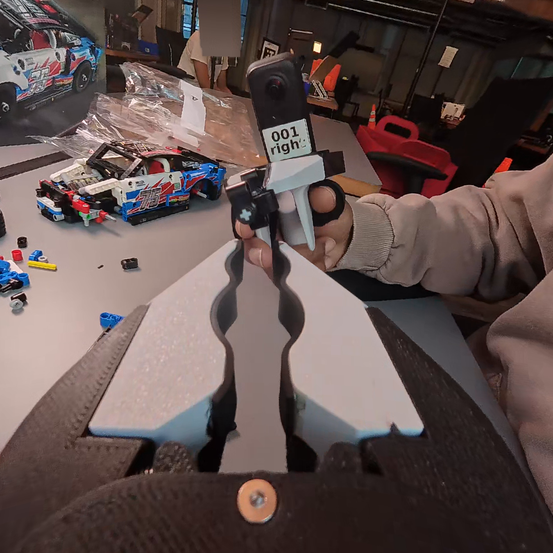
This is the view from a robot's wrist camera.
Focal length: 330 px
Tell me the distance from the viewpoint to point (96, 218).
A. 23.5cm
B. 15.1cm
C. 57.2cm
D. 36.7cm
D.
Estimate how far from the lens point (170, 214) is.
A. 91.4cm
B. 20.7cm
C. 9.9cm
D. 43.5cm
D.
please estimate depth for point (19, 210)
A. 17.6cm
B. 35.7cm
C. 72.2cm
B.
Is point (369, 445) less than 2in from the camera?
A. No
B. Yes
A.
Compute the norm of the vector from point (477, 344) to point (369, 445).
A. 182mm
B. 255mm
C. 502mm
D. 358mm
D.
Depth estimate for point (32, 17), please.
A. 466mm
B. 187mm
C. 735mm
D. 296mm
A.
